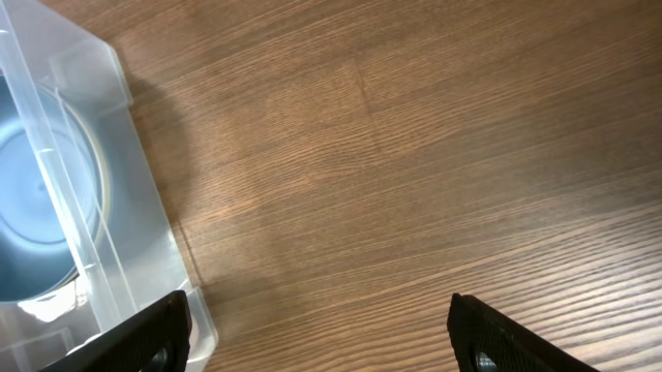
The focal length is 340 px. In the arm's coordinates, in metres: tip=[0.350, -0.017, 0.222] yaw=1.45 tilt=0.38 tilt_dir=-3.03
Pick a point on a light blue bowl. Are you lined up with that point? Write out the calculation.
Light blue bowl: pixel (37, 268)
Going straight down, the gripper lands at: (350, 206)
Error right in the picture ≈ -0.306 m
Error up in the picture ≈ -0.063 m
Picture right, in the arm's axes = (cos(yaw), sin(yaw)) = (cos(1.45), sin(1.45)) = (0.121, 0.993)
Picture up, in the arm's axes = (-sin(yaw), cos(yaw)) = (-0.993, 0.121)
Move = error right × picture right + error up × picture up = -0.306 × (0.121, 0.993) + (-0.063) × (-0.993, 0.121) = (0.026, -0.311) m
Goal = tip + move = (0.350, -0.017) + (0.026, -0.311) = (0.376, -0.328) m
Distance to move = √(0.026² + (-0.311)²) = 0.312 m
Lined up (within 0.02 m)? 0.312 ≥ 0.02, so no
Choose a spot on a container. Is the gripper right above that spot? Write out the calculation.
Container: pixel (63, 76)
Going straight down, the gripper lands at: (350, 206)
Error right in the picture ≈ -0.228 m
Error up in the picture ≈ 0.109 m
Picture right, in the arm's axes = (cos(yaw), sin(yaw)) = (cos(1.45), sin(1.45)) = (0.121, 0.993)
Picture up, in the arm's axes = (-sin(yaw), cos(yaw)) = (-0.993, 0.121)
Move = error right × picture right + error up × picture up = -0.228 × (0.121, 0.993) + 0.109 × (-0.993, 0.121) = (-0.136, -0.213) m
Goal = tip + move = (0.350, -0.017) + (-0.136, -0.213) = (0.214, -0.230) m
Distance to move = √((-0.136)² + (-0.213)²) = 0.253 m
Lined up (within 0.02 m)? 0.253 ≥ 0.02, so no
